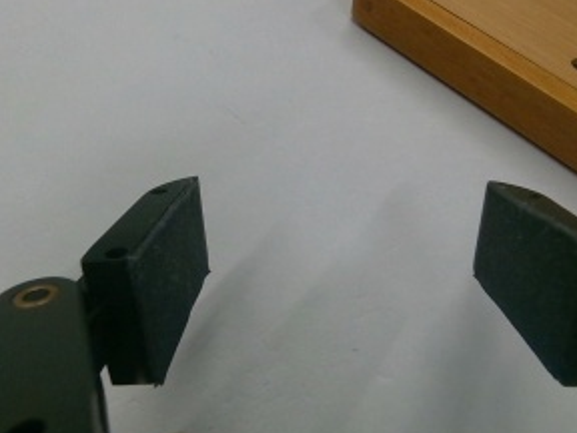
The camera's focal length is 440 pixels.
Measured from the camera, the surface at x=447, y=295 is 4.8 inches away.
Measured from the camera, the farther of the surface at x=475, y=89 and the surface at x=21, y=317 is the surface at x=475, y=89.
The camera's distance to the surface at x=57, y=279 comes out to 2.9 inches.
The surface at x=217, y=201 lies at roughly 5.4 inches from the camera.
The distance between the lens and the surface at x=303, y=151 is 5.8 inches.
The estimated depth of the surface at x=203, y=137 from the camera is 5.9 inches.
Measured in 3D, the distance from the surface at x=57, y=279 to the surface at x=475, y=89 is 5.6 inches.
